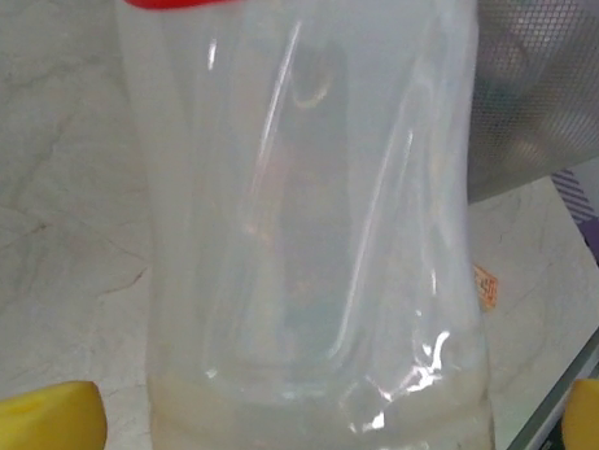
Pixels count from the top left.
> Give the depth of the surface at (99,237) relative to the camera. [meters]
0.280 meters
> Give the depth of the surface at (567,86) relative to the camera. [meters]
0.276 meters
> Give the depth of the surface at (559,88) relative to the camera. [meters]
0.279 meters
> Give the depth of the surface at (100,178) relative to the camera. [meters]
0.291 meters
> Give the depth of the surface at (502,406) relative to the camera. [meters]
0.391 meters
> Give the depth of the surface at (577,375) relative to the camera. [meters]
0.455 meters
